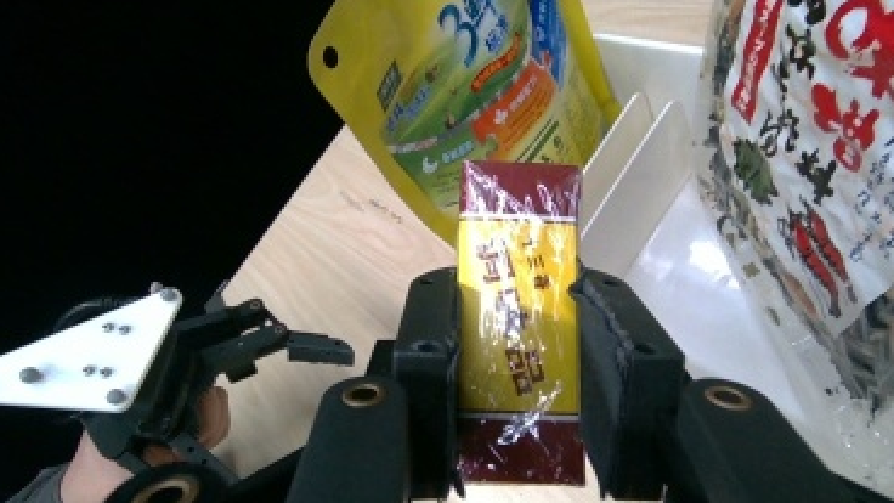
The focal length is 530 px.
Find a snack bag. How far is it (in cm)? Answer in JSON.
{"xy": [455, 69], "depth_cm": 22.3}
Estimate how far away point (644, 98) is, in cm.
29.1
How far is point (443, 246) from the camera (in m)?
0.404
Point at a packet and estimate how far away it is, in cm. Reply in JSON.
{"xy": [521, 445], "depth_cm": 9.3}
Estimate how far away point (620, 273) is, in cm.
31.0
